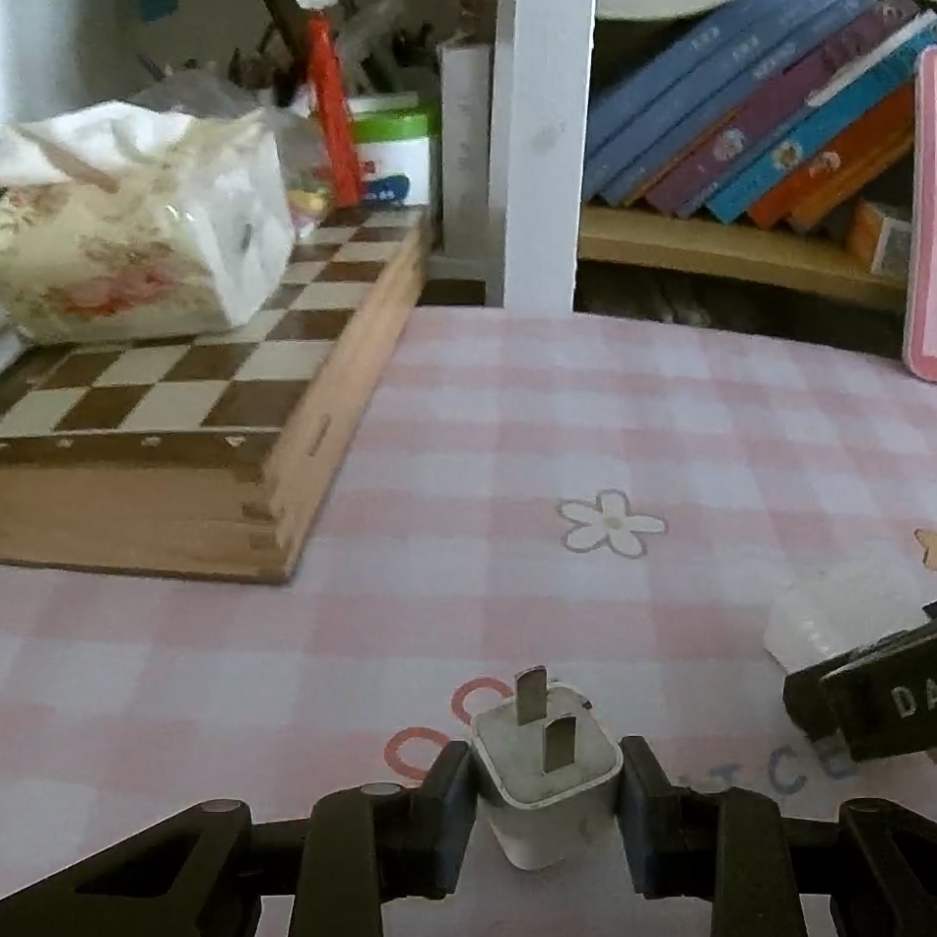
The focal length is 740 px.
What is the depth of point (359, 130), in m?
0.381
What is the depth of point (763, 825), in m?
0.089
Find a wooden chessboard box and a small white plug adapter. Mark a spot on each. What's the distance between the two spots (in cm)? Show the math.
Wooden chessboard box: pixel (152, 457), depth ≈ 20.2 cm
Small white plug adapter: pixel (551, 769), depth ≈ 13.1 cm
Difference across the image ≈ 14.3 cm
Depth difference = 20.2 - 13.1 = 7.1 cm
Straight-line distance = sqrt(difference across the image^2 + depth difference^2) = sqrt(14.3^2 + 7.1^2) = 16.0 cm
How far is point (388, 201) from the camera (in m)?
0.410
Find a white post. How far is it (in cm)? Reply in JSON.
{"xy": [546, 226], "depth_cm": 37.3}
